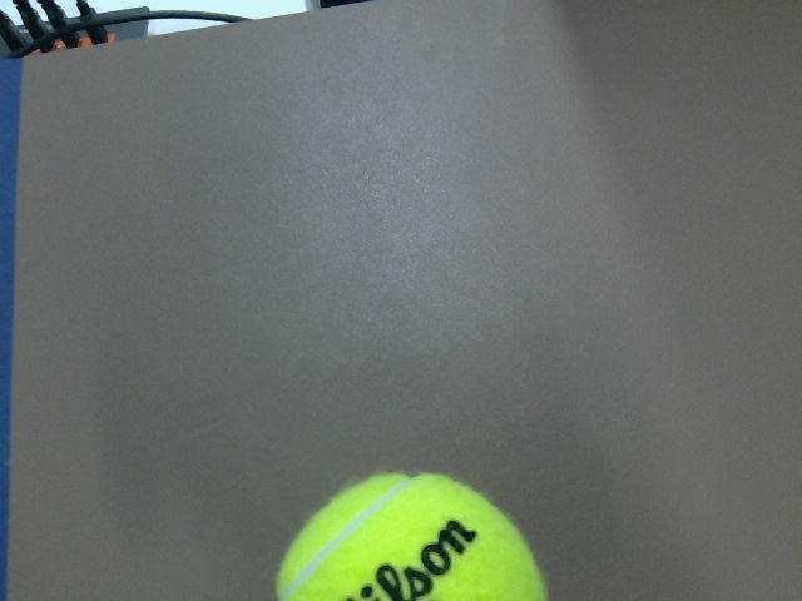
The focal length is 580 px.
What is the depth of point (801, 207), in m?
0.224
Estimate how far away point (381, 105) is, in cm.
23.8
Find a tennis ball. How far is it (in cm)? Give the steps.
Position in the image: (399, 537)
Edge pixels: (297, 537), (520, 537)
Size in pixels = 520 − 297 = 223 px
Actual size ≈ 5.5 cm
Depth = focal length × actual size / size in pixels = 580 × 5.5 / 223 = 14.3 cm
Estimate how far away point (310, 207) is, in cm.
22.4
